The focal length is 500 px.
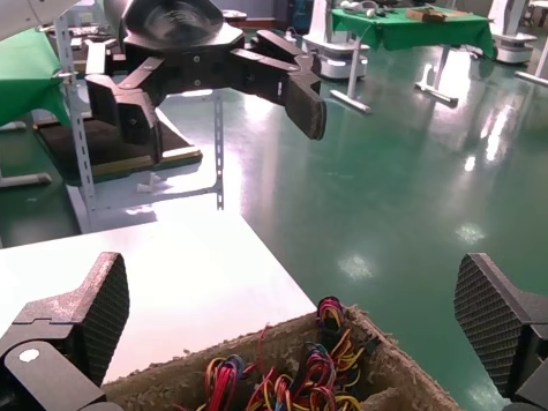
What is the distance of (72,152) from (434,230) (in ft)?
5.20

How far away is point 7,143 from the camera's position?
301.7 centimetres

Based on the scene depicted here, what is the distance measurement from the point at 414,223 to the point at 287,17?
10.781 ft

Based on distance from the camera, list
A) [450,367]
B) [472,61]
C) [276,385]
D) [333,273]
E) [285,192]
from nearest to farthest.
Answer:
[276,385] < [450,367] < [333,273] < [285,192] < [472,61]

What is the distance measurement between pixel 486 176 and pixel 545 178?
332 mm

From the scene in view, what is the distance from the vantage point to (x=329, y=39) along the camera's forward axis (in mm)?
3889

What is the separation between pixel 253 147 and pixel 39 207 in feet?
4.08

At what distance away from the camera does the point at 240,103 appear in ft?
12.05

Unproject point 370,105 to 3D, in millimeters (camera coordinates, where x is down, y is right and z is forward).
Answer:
(-709, 689, 3674)

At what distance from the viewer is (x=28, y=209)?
7.781ft

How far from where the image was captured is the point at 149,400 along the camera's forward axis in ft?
1.32

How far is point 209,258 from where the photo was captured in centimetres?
99.8

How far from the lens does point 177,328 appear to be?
83.0 centimetres

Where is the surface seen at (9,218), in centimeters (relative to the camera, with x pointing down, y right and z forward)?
(6.3, -123.5, 230.4)

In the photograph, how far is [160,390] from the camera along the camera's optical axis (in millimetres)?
407

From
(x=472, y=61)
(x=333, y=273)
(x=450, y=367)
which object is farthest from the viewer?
(x=472, y=61)

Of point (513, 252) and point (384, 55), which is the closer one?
point (513, 252)

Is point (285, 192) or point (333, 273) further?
point (285, 192)

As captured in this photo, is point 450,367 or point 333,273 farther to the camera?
point 333,273

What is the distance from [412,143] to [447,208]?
763 millimetres

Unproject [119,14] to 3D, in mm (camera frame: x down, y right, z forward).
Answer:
(-126, -103, 337)

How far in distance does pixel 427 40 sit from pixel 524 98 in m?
1.16

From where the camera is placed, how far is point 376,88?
400.9cm
